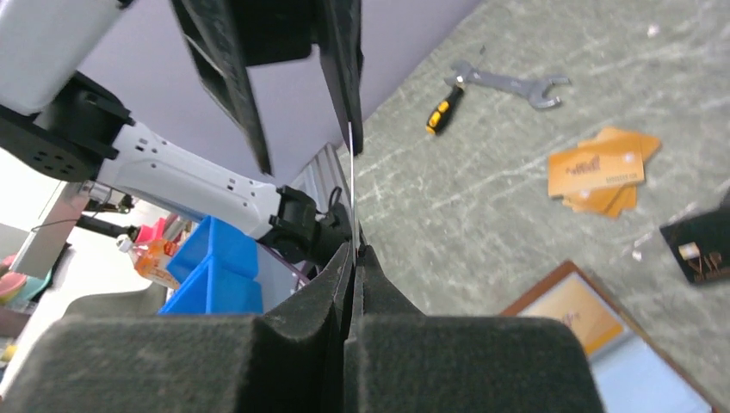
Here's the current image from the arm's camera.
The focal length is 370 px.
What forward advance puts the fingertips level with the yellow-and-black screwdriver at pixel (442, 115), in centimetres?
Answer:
about 38.0 centimeters
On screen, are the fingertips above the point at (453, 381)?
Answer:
yes
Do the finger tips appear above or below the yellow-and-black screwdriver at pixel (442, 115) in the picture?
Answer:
below
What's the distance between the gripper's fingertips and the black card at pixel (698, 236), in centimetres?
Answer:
about 29.9 centimeters
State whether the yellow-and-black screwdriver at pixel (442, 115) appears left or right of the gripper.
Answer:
right
